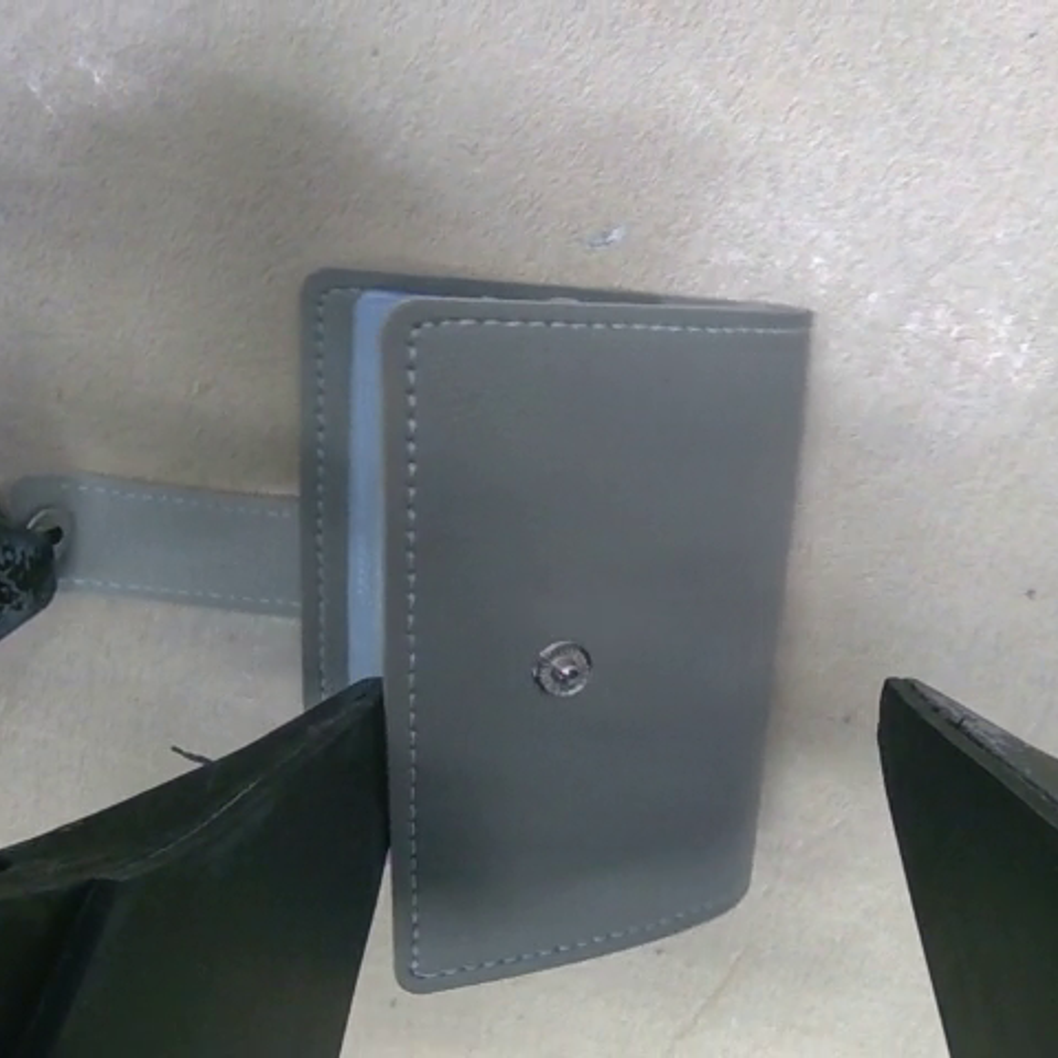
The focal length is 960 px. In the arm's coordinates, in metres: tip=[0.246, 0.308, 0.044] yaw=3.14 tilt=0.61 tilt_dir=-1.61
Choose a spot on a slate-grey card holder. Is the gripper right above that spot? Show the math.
Slate-grey card holder: pixel (558, 428)
Spot straight below the gripper: (644, 702)
Error right in the picture ≈ -0.012 m
Error up in the picture ≈ 0.044 m
Picture right, in the arm's axes = (cos(yaw), sin(yaw)) = (cos(3.14), sin(3.14)) = (-1.000, 0.002)
Picture up, in the arm's axes = (-sin(yaw), cos(yaw)) = (-0.002, -1.000)
Move = error right × picture right + error up × picture up = -0.012 × (-1.000, 0.002) + 0.044 × (-0.002, -1.000) = (0.012, -0.044) m
Target = tip + move = (0.246, 0.308) + (0.012, -0.044) = (0.258, 0.264) m
Distance to move = √(0.012² + (-0.044)²) = 0.046 m
Lined up (within 0.02 m)? 0.046 ≥ 0.02, so no
